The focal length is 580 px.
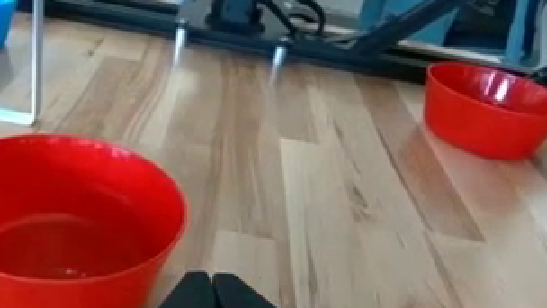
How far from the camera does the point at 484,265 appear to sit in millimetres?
383

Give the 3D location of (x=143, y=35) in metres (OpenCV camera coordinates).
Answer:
(-0.146, -0.132, 0.645)

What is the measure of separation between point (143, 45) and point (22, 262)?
1.243 ft

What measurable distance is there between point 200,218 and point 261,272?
0.183 ft

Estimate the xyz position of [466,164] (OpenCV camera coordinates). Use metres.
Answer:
(0.155, 0.010, 0.516)

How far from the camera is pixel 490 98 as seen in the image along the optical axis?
1.975ft

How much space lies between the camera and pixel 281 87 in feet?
1.929

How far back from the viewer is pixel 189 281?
0.099 meters

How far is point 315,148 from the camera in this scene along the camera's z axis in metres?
0.481

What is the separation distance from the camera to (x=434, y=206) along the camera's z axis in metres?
0.437

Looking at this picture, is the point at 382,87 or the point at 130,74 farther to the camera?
the point at 382,87

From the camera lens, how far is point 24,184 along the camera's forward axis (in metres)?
0.296

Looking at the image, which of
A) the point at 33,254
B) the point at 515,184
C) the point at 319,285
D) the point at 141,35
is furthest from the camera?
the point at 141,35

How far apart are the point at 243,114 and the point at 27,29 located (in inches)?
10.18

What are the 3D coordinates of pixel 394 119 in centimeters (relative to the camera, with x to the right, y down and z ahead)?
(10.9, -3.0, 57.6)

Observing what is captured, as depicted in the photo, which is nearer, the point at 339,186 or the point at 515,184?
the point at 339,186

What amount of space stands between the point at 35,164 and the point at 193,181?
0.395ft

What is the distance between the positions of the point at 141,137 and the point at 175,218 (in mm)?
170

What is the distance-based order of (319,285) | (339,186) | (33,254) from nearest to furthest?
(33,254) → (319,285) → (339,186)

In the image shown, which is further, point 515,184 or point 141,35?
point 141,35

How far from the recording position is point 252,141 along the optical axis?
0.466m

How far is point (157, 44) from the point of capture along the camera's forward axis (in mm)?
630

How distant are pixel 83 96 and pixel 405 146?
0.275 metres
